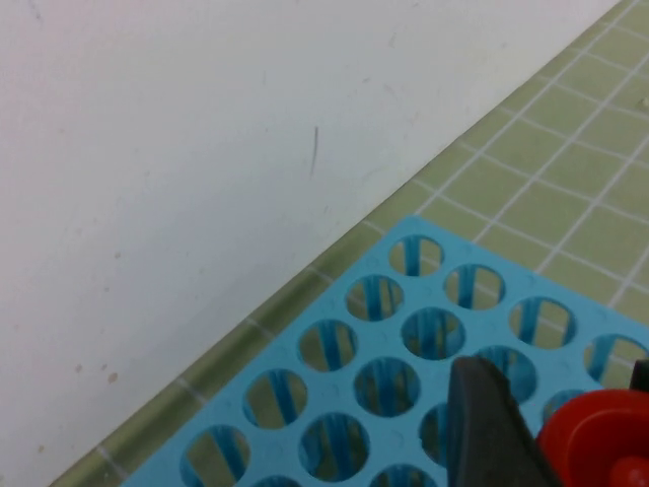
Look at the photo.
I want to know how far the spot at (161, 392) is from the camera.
Roughly 346 millimetres.
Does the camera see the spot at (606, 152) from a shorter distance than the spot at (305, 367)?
no
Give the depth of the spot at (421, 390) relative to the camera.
The camera is 255 millimetres from the spot at (421, 390).
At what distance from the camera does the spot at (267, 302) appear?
It's roughly 382 millimetres from the lens.
